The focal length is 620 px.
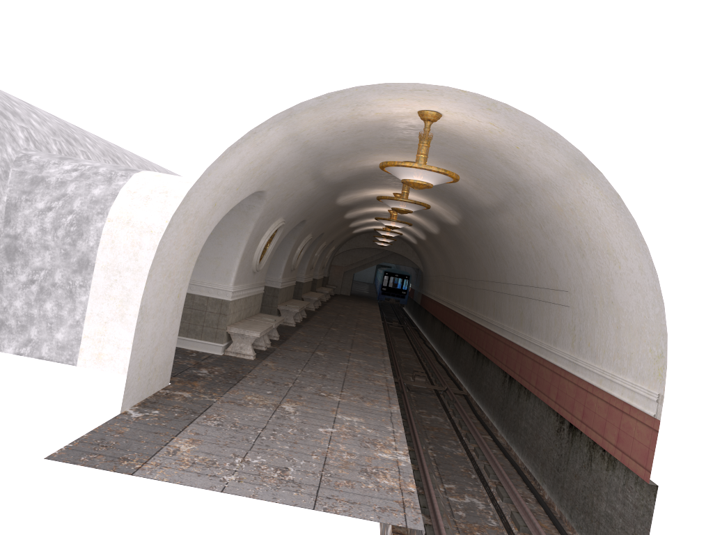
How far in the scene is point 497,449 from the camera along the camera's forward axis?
467 inches

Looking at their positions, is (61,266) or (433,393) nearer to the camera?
(61,266)

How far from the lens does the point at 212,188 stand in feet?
23.5

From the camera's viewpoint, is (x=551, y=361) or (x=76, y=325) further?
(x=551, y=361)

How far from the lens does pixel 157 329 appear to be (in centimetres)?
729

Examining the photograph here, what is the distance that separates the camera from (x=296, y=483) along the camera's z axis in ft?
18.0

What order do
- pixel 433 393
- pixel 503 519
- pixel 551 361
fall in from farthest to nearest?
1. pixel 433 393
2. pixel 551 361
3. pixel 503 519

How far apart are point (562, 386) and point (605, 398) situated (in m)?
1.66

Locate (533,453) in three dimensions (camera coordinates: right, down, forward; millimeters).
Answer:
(3069, 3238, 10735)

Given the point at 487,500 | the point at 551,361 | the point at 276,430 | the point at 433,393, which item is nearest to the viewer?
the point at 276,430

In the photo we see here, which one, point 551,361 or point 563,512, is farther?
point 551,361

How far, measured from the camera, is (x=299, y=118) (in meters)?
7.05

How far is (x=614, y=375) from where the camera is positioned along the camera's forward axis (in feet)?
25.2

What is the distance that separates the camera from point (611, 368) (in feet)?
25.7

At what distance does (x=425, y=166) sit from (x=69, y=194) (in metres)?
4.93

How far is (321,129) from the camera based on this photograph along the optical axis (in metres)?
7.95

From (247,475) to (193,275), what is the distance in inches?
237

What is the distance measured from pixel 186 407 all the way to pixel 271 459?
1.71 m

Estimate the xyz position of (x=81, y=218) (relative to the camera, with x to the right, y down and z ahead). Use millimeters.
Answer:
(-3713, -662, 8326)

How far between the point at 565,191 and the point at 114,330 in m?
6.13

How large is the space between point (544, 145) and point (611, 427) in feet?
11.6

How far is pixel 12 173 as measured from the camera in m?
8.61

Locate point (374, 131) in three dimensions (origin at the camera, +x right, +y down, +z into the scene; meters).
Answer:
(0.26, -1.94, 8.78)
